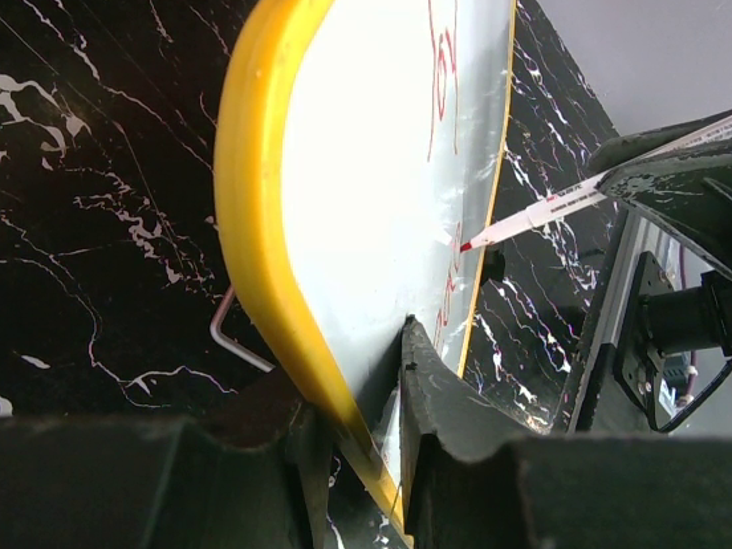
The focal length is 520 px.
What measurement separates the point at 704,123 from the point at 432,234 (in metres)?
0.12

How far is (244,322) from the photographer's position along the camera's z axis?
0.866 feet

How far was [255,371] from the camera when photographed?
0.26m

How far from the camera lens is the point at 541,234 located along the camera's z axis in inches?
18.60

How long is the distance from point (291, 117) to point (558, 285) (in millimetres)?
442

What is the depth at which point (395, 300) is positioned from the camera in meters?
0.13

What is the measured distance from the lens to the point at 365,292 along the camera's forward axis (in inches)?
4.26

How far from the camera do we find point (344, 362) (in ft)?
0.32

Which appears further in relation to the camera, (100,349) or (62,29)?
(62,29)

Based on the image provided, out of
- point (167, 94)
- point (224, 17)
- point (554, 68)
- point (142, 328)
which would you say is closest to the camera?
point (142, 328)

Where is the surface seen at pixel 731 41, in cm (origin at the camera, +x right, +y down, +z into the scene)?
(43.4, -27.7, 60.2)

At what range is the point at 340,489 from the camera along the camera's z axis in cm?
27.0

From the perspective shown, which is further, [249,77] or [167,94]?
[167,94]

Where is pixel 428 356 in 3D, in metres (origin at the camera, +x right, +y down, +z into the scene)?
(0.016, 0.020, 0.128)

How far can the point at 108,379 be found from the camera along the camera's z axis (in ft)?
0.71

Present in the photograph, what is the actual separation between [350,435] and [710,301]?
1.640ft

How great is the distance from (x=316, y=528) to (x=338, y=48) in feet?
0.30

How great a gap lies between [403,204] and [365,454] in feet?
0.20

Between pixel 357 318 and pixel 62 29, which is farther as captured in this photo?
pixel 62 29

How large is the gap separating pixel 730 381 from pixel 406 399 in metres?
0.76

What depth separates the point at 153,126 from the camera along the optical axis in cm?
26.0

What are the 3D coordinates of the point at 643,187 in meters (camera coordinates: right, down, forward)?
(0.107, -0.033, 0.196)

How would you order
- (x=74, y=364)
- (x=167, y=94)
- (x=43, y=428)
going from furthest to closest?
(x=167, y=94), (x=74, y=364), (x=43, y=428)
